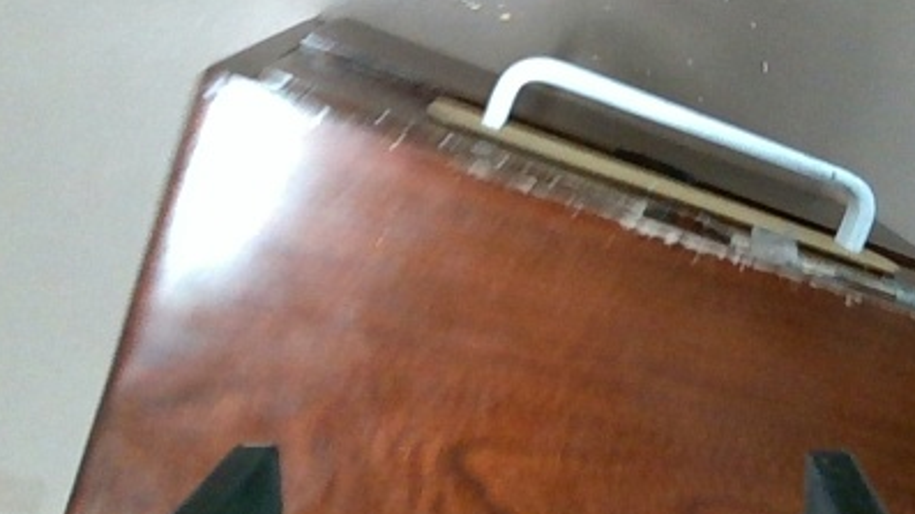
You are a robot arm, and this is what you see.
the white handle at <533, 72> depth along approach from the jaw tips - 0.180 m
the white handle at <533, 72> L-R distance from jaws - left 0.011 m
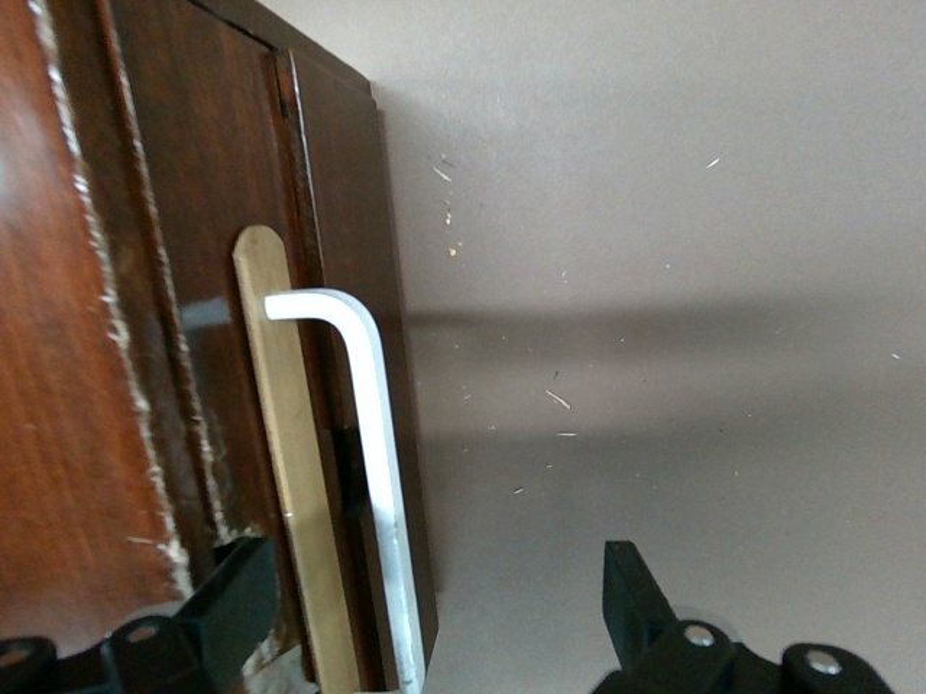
the white handle at <336, 307> depth along approach from the jaw tips - 0.008 m
the white handle at <336, 307> L-R distance from jaws - left 0.028 m
